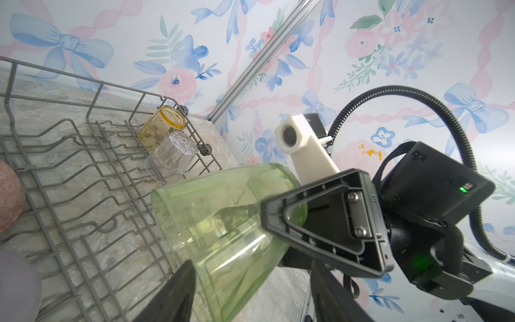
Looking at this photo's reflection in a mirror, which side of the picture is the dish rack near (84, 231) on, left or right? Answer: right
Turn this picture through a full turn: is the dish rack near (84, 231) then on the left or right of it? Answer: left
